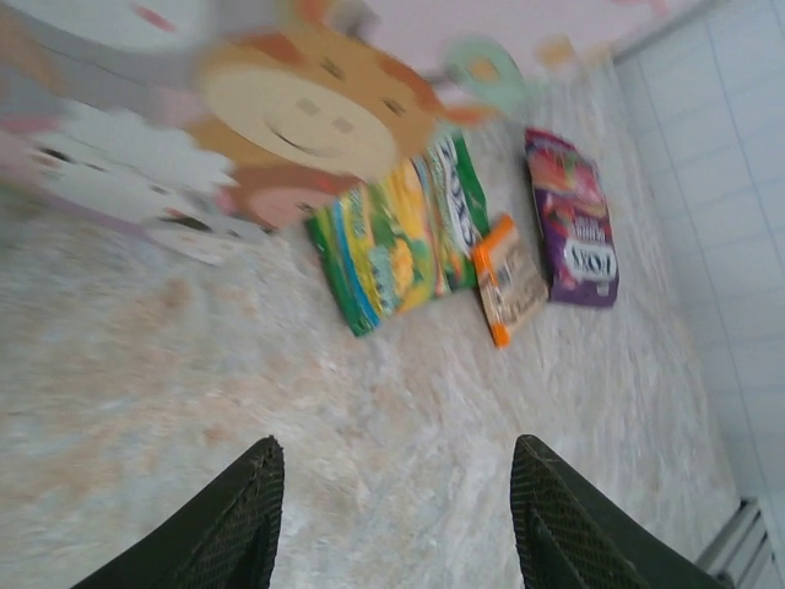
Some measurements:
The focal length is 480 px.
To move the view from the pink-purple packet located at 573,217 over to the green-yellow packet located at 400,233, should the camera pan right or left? left
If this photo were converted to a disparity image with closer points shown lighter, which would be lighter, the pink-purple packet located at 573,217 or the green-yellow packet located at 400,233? the green-yellow packet
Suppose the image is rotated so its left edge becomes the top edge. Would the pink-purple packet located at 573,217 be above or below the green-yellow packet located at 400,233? below
